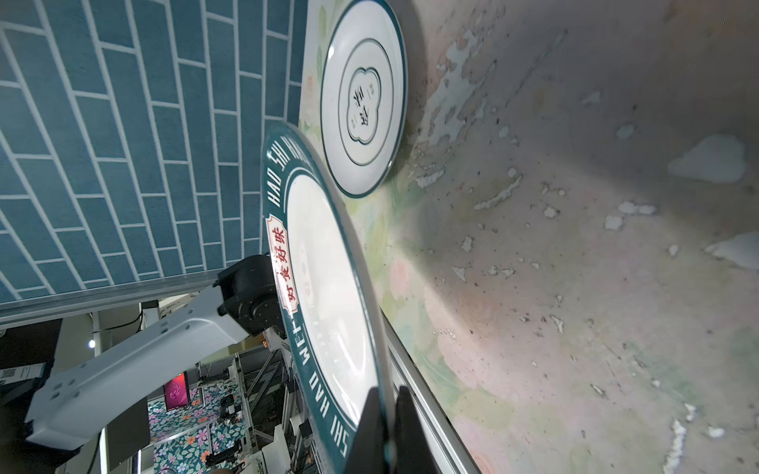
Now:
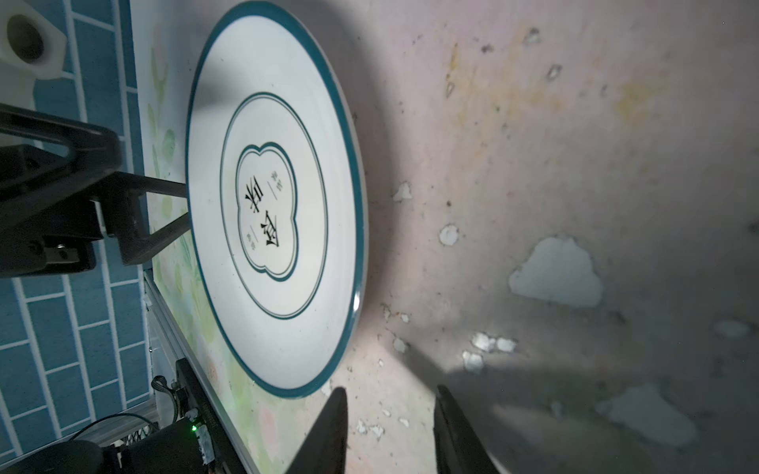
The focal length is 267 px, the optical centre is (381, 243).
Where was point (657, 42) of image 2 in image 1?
out of view
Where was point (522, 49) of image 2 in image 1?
out of view
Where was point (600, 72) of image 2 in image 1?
out of view
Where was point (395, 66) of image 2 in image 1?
out of view
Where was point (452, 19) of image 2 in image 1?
out of view
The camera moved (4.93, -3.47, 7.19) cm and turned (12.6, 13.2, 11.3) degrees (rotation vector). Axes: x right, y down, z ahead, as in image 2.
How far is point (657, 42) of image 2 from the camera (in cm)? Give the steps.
Match in image 1: out of view, so can't triangulate
Estimated depth: about 5.5 cm
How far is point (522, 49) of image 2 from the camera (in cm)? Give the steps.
Match in image 1: out of view, so can't triangulate
Estimated depth: about 6.9 cm
